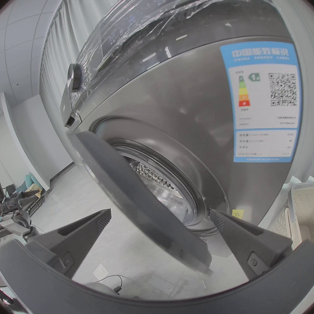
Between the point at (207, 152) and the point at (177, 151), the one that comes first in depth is the point at (207, 152).
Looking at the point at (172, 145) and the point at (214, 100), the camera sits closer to the point at (214, 100).
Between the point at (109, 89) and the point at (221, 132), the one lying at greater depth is the point at (109, 89).
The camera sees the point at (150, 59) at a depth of 8.3 centimeters.
